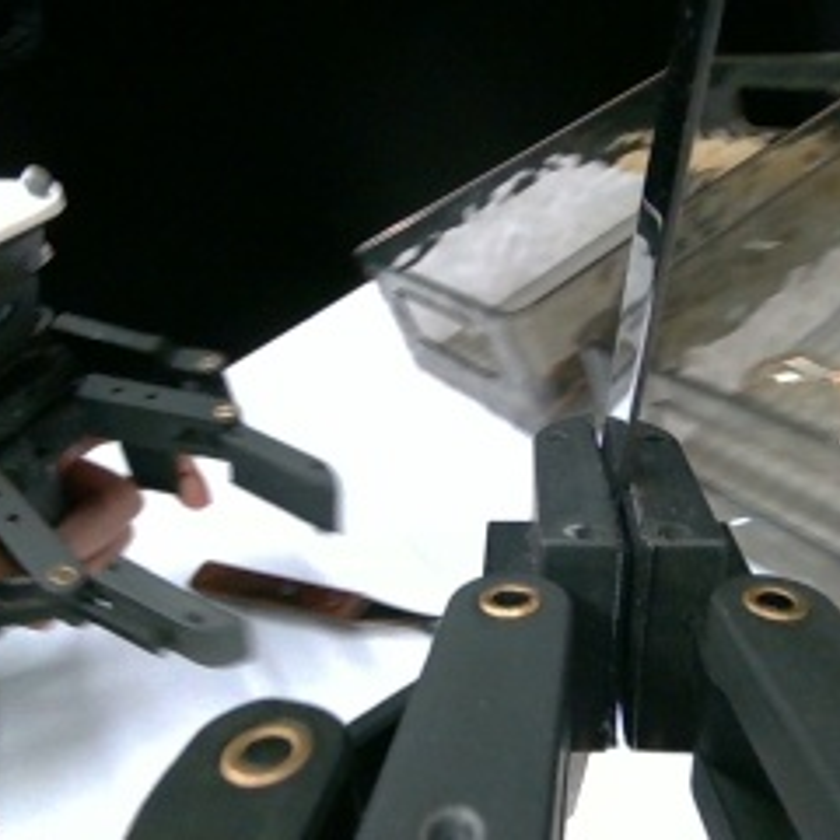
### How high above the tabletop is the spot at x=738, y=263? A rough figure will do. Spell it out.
six centimetres

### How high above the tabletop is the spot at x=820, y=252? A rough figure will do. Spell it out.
four centimetres

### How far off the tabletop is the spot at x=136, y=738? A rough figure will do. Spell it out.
zero centimetres

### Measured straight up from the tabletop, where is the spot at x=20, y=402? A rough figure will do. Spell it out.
fourteen centimetres

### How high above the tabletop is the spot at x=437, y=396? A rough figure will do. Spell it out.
zero centimetres

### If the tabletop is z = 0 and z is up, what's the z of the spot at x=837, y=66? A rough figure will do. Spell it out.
seven centimetres

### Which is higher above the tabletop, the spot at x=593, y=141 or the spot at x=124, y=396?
the spot at x=124, y=396

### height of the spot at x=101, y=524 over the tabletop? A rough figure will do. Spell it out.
eight centimetres

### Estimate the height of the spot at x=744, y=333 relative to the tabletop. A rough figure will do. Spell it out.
three centimetres

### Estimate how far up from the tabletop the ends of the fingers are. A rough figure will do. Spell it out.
fourteen centimetres

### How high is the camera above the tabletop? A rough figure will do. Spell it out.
twenty-one centimetres

